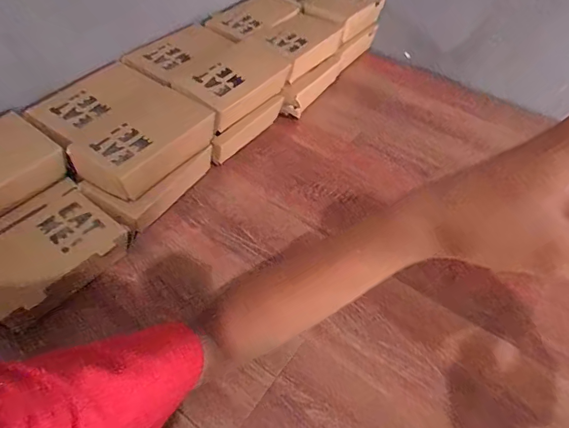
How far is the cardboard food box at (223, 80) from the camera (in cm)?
57.2
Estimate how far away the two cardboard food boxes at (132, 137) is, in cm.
50.6
